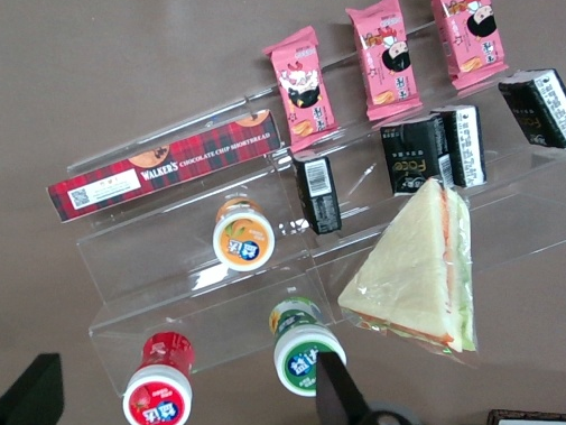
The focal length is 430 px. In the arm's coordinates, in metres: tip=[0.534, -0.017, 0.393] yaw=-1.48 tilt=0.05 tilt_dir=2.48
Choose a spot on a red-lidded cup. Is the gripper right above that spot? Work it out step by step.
Red-lidded cup: at (158, 398)
Spot straight below the gripper: (219, 225)
Gap right in the picture: about -0.049 m
Gap up in the picture: about -0.128 m
Picture right, in the arm's axes = (cos(yaw), sin(yaw)) = (cos(-1.48), sin(-1.48)) = (0.091, -0.996)
Picture up, in the arm's axes = (-sin(yaw), cos(yaw)) = (0.996, 0.091)
Move = gap right * picture right + gap up * picture up = -0.049 * (0.091, -0.996) + (-0.128) * (0.996, 0.091) = (-0.132, 0.037) m
New position = tip + move = (0.534, -0.017) + (-0.132, 0.037) = (0.402, 0.020) m
Distance to move = sqrt((-0.132)^2 + 0.037^2) = 0.137 m
Lined up (within 0.02 m)? 0.137 >= 0.02, so no
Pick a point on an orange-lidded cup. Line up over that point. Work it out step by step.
Orange-lidded cup: at (243, 240)
Spot straight below the gripper: (219, 225)
Gap right in the picture: about 0.022 m
Gap up in the picture: about -0.014 m
Picture right, in the arm's axes = (cos(yaw), sin(yaw)) = (cos(-1.48), sin(-1.48)) = (0.091, -0.996)
Picture up, in the arm's axes = (-sin(yaw), cos(yaw)) = (0.996, 0.091)
Move = gap right * picture right + gap up * picture up = 0.022 * (0.091, -0.996) + (-0.014) * (0.996, 0.091) = (-0.012, -0.023) m
New position = tip + move = (0.534, -0.017) + (-0.012, -0.023) = (0.522, -0.040) m
Distance to move = sqrt((-0.012)^2 + (-0.023)^2) = 0.026 m
Already lined up (within 0.02 m)? 0.026 >= 0.02, so no
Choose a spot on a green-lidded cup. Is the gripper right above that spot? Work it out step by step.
Green-lidded cup: at (302, 356)
Spot straight below the gripper: (219, 225)
Gap right in the picture: about 0.066 m
Gap up in the picture: about -0.092 m
Picture right, in the arm's axes = (cos(yaw), sin(yaw)) = (cos(-1.48), sin(-1.48)) = (0.091, -0.996)
Picture up, in the arm's axes = (-sin(yaw), cos(yaw)) = (0.996, 0.091)
Move = gap right * picture right + gap up * picture up = 0.066 * (0.091, -0.996) + (-0.092) * (0.996, 0.091) = (-0.086, -0.074) m
New position = tip + move = (0.534, -0.017) + (-0.086, -0.074) = (0.448, -0.091) m
Distance to move = sqrt((-0.086)^2 + (-0.074)^2) = 0.113 m
Lined up (within 0.02 m)? 0.113 >= 0.02, so no
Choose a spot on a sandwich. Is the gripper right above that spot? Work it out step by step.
Sandwich: at (416, 275)
Spot straight below the gripper: (219, 225)
Gap right in the picture: about 0.157 m
Gap up in the picture: about -0.033 m
Picture right, in the arm's axes = (cos(yaw), sin(yaw)) = (cos(-1.48), sin(-1.48)) = (0.091, -0.996)
Picture up, in the arm's axes = (-sin(yaw), cos(yaw)) = (0.996, 0.091)
Move = gap right * picture right + gap up * picture up = 0.157 * (0.091, -0.996) + (-0.033) * (0.996, 0.091) = (-0.019, -0.159) m
New position = tip + move = (0.534, -0.017) + (-0.019, -0.159) = (0.515, -0.176) m
Distance to move = sqrt((-0.019)^2 + (-0.159)^2) = 0.160 m
Lined up (within 0.02 m)? 0.160 >= 0.02, so no
